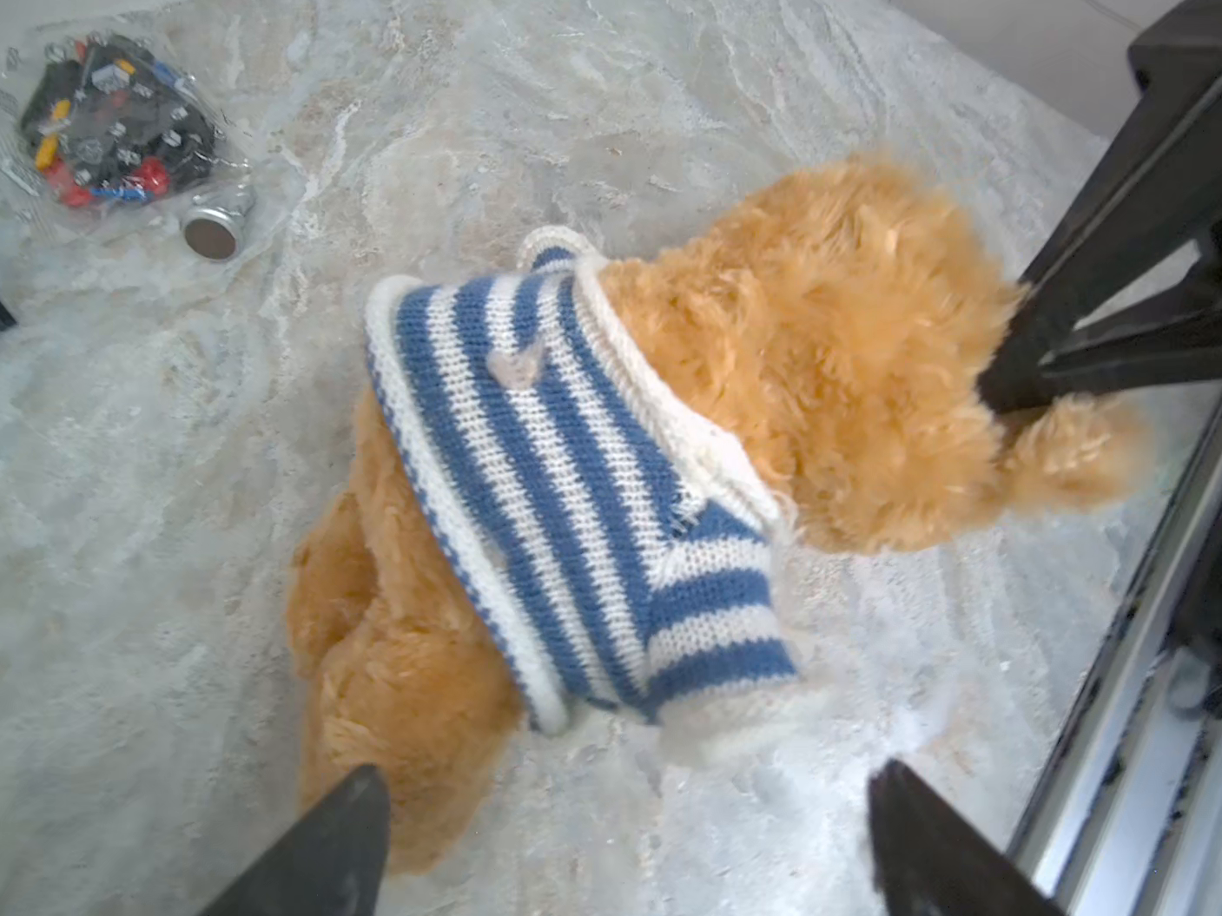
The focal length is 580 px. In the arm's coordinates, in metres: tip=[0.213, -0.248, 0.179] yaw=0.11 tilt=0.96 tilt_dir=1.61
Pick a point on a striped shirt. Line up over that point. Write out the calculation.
Striped shirt: pixel (599, 506)
Spot straight below the gripper: (577, 796)
Gap right in the picture ≈ -0.003 m
Gap up in the picture ≈ 0.057 m
Picture right, in the arm's axes = (cos(yaw), sin(yaw)) = (cos(0.11), sin(0.11)) = (0.994, 0.110)
Picture up, in the arm's axes = (-sin(yaw), cos(yaw)) = (-0.110, 0.994)
Move = gap right · picture right + gap up · picture up = -0.003 · (0.994, 0.110) + 0.057 · (-0.110, 0.994) = (-0.009, 0.056) m
New position = tip + move = (0.213, -0.248) + (-0.009, 0.056) = (0.204, -0.192) m
Length of the move = √((-0.009)² + 0.056²) = 0.057 m
Lined up before moving (within 0.02 m)? 0.057 ≥ 0.02, so no
